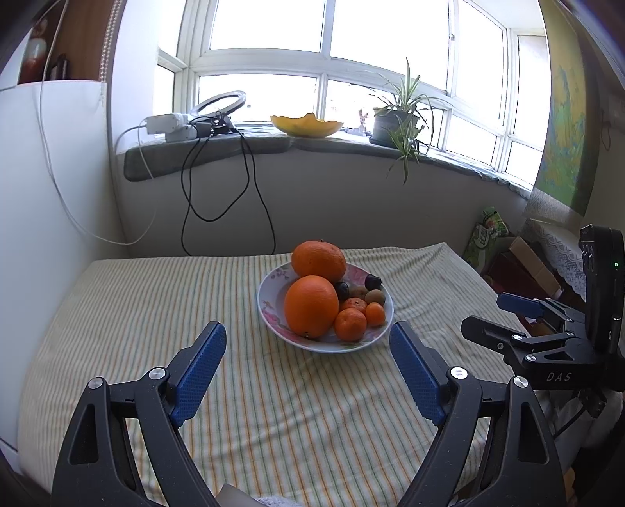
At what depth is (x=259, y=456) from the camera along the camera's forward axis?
15.7 cm

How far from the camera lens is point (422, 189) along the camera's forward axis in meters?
0.640

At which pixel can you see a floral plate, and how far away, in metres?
(268, 289), 0.319 metres

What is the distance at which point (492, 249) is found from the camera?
69.4cm

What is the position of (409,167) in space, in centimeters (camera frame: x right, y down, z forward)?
(28.2, -25.6, 59.5)

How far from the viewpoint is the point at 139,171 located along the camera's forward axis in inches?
17.40

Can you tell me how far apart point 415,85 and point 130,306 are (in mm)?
860

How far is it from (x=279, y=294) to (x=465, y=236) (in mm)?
808

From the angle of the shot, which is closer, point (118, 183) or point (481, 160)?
point (118, 183)

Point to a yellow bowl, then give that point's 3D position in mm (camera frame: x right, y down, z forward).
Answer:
(307, 125), at (-2, -308, 490)

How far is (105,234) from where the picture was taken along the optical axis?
425 mm

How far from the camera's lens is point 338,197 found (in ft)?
1.983

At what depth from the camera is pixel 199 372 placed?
81mm

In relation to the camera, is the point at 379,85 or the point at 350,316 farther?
the point at 379,85

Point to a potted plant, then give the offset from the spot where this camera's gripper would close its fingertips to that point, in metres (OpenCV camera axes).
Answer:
[395, 121], offset (0.219, -0.382, 0.373)

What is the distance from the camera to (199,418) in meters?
0.181

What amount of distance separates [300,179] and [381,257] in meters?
0.269

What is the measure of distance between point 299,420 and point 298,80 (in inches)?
54.87

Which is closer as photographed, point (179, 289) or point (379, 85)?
point (179, 289)

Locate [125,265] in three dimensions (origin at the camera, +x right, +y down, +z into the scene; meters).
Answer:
(-0.346, 0.010, 0.361)
